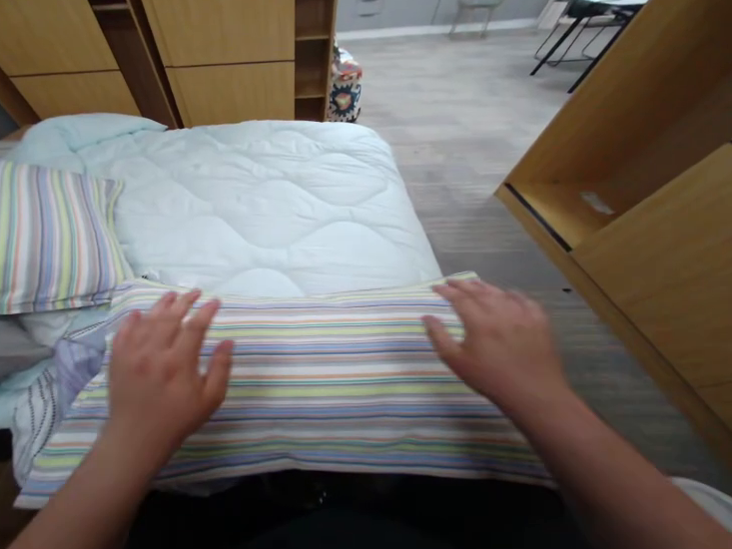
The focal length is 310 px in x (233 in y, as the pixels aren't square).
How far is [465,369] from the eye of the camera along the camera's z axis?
35.4cm

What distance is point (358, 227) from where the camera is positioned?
88.0 cm

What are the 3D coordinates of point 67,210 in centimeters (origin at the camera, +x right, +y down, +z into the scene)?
(-66.9, -19.4, 53.3)

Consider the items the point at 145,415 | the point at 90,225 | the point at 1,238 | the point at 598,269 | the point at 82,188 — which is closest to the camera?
the point at 145,415

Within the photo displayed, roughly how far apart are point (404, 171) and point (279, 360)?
1.88 meters

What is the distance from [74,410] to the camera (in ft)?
1.15

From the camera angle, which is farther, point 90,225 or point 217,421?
point 90,225

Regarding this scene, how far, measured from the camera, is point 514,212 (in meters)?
1.73

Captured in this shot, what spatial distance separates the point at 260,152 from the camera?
107.0 centimetres

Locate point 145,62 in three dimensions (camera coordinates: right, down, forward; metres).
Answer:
(-1.060, -1.402, 1.225)

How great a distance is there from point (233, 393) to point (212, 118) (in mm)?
1910

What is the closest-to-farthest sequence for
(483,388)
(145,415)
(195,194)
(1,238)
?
(145,415), (483,388), (1,238), (195,194)

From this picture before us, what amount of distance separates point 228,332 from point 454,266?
4.004ft

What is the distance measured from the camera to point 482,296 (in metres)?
0.40

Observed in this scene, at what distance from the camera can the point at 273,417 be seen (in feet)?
1.29

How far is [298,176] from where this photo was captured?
1.00m

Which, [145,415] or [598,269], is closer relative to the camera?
[145,415]

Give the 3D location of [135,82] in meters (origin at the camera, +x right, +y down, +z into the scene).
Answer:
(-1.179, -1.345, 1.292)

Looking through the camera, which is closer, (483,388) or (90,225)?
(483,388)

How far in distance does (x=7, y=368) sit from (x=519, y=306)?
0.77 meters

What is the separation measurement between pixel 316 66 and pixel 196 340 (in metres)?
2.10

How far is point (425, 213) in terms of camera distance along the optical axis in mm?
1689

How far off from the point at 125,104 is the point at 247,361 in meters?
2.06
